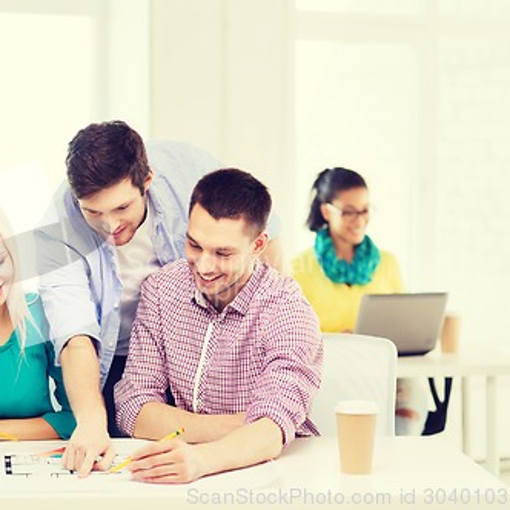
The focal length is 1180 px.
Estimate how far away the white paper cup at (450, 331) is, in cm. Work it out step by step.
Opposite edges: (449, 314), (449, 354)
Real size: about 14.2 cm
Size in the image = 354 - 314 = 40 px
Distance from the camera = focal length * real size / size in the image = 1180 * 14.2 / 40 = 418.9 cm
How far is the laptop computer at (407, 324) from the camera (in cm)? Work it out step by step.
Opposite edges: (355, 324), (443, 324)
Real size: about 29.5 cm
Size in the image = 443 - 355 = 88 px
Distance from the camera = focal length * real size / size in the image = 1180 * 29.5 / 88 = 395.6 cm
